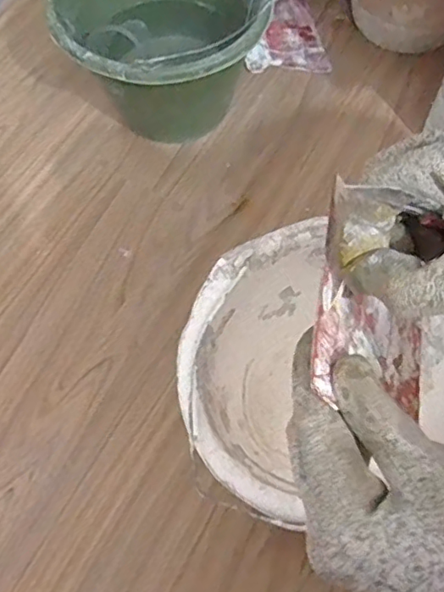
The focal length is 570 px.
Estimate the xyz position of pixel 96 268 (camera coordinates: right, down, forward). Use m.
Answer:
(-0.150, -0.033, 0.691)

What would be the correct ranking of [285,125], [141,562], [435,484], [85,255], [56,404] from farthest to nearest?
[285,125]
[85,255]
[56,404]
[141,562]
[435,484]

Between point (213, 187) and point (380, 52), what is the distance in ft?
1.128

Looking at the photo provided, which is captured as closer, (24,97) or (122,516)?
(122,516)

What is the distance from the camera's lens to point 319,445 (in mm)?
245

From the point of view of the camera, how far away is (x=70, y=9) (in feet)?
2.239

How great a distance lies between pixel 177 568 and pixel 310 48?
0.708 meters

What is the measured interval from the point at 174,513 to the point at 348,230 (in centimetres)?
41.0

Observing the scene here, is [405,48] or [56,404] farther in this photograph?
[405,48]

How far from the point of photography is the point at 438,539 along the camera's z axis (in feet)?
0.732

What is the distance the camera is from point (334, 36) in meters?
0.858

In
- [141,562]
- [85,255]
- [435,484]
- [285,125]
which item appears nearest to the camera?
[435,484]

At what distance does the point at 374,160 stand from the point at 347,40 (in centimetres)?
68.8

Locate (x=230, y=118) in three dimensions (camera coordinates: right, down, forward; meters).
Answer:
(0.011, -0.245, 0.783)

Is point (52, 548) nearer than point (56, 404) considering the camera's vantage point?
Yes

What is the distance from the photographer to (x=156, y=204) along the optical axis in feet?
2.391

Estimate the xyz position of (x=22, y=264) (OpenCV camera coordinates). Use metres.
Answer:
(-0.240, -0.038, 0.697)

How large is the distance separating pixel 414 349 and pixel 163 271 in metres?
0.403

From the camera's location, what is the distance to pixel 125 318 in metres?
0.662

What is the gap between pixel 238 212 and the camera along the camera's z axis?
2.358 ft

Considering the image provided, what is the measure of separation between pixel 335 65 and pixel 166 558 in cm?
69.9

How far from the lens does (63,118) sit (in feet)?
2.604

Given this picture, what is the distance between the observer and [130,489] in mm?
584
